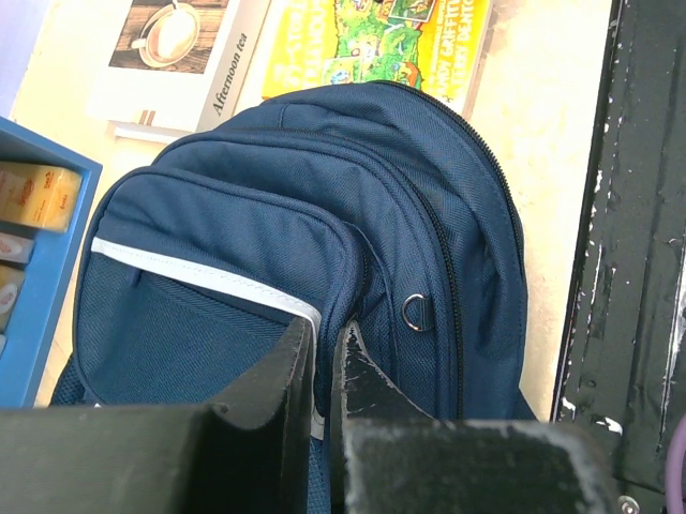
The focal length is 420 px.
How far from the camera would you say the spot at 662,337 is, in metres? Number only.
0.28
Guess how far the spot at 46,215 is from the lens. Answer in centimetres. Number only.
44
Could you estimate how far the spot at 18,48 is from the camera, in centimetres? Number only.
57
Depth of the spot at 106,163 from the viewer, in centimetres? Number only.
48
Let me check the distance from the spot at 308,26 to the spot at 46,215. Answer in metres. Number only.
0.34
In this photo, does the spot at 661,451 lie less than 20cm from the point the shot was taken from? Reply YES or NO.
NO
